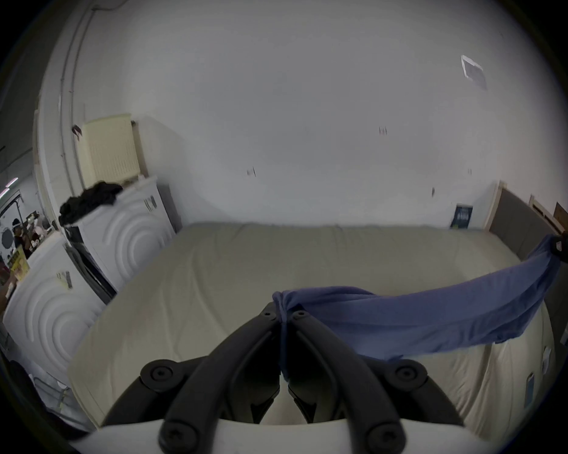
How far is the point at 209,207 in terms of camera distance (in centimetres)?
102.2

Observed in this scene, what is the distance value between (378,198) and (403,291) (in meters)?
0.505

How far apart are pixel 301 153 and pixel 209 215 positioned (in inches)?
27.43

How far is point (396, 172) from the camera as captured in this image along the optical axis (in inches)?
27.51

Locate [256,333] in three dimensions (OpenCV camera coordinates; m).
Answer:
(-0.013, 0.051, 0.072)

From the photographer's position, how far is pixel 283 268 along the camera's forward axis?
0.600 metres

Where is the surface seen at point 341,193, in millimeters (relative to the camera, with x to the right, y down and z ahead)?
(285, -169, 821)

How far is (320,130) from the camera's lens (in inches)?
26.76

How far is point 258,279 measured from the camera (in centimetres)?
56.0

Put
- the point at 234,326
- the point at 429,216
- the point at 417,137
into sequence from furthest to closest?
the point at 429,216, the point at 417,137, the point at 234,326

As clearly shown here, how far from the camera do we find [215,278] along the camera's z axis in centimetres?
56.9

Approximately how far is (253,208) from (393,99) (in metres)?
0.913

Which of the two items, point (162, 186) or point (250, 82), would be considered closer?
point (250, 82)

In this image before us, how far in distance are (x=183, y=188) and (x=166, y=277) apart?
0.636 metres

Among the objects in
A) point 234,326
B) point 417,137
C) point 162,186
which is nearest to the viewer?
point 234,326

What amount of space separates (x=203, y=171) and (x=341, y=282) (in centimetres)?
90.2

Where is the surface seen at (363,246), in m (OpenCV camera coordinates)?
(0.325, 0.080, 0.658)

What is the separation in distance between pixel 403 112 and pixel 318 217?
0.694m

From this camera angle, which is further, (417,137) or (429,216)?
(429,216)

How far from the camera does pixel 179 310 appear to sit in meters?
0.451

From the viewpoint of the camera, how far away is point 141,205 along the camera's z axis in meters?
0.741

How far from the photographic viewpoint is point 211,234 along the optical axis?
827mm

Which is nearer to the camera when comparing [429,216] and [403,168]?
[403,168]
